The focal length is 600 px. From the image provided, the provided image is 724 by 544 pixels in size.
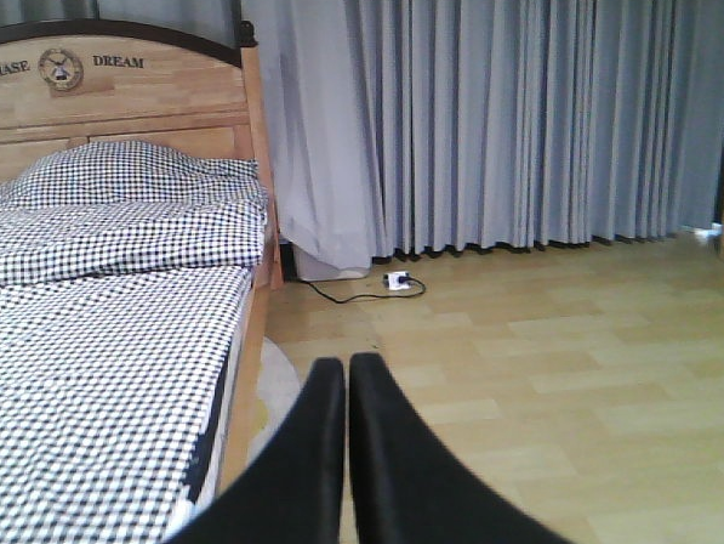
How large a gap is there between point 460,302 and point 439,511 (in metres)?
2.46

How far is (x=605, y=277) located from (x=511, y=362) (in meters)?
0.88

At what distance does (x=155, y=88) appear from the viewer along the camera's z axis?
7.738 feet

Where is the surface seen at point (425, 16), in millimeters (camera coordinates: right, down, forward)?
(275, -1114, 2605)

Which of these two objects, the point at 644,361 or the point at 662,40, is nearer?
the point at 644,361

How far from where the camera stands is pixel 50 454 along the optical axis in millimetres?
897

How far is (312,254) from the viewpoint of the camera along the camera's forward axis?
264.5 centimetres

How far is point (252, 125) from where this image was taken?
7.993 feet

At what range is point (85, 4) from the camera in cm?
238.3

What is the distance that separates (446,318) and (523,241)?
0.82 meters

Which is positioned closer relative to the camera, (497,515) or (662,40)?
(497,515)

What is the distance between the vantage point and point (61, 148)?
2394 mm

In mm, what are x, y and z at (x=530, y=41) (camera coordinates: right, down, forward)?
(743, -1014, 2657)

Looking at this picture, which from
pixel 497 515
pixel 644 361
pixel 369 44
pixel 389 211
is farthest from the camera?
pixel 389 211

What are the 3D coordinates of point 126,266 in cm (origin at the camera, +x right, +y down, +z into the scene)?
(-62.5, -1.4, 159.1)

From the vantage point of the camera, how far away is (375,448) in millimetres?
85

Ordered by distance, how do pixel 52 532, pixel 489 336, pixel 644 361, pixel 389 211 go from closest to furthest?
pixel 52 532, pixel 644 361, pixel 489 336, pixel 389 211

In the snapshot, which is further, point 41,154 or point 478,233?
point 478,233

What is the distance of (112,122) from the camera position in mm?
2382

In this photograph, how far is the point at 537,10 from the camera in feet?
8.60

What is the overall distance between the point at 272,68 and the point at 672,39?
70.49 inches

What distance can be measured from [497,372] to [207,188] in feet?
4.05

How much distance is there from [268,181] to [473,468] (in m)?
1.47
